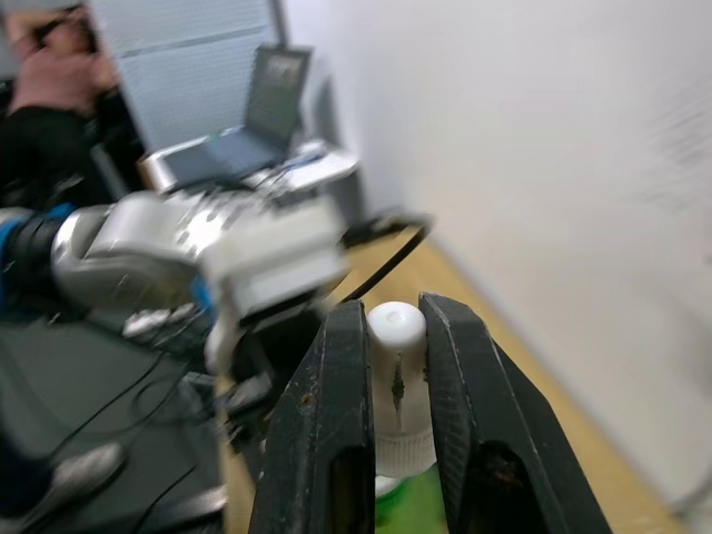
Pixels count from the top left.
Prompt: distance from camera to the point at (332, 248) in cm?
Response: 16.1 centimeters or so.

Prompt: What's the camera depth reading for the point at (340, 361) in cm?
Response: Somewhere near 7.3 centimeters.

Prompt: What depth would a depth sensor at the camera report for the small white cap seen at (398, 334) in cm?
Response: The small white cap seen at (398, 334) sits about 8.8 centimeters away.

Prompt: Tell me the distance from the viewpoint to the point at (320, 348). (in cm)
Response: I'd estimate 7.7 centimeters.

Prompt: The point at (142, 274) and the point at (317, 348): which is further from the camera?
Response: The point at (142, 274), I'd say.

